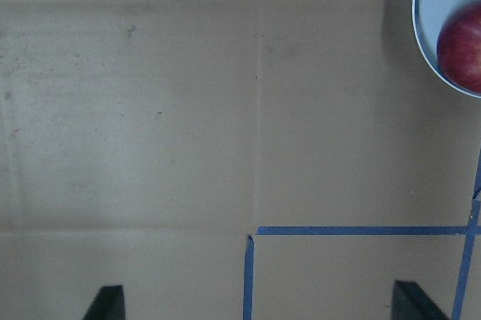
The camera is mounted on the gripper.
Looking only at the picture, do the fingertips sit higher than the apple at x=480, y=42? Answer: No.
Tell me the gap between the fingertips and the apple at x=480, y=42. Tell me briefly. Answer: The distance from the fingertips to the apple at x=480, y=42 is 11.8 in.
